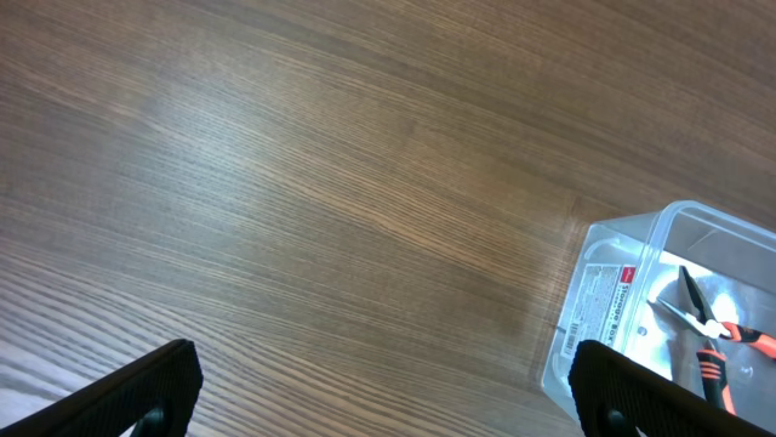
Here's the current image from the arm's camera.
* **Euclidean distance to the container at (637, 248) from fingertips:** 256 mm
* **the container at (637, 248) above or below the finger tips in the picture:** above
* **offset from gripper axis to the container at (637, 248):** 178 mm to the right / 69 mm down
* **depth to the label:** 300 mm
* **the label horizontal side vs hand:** right
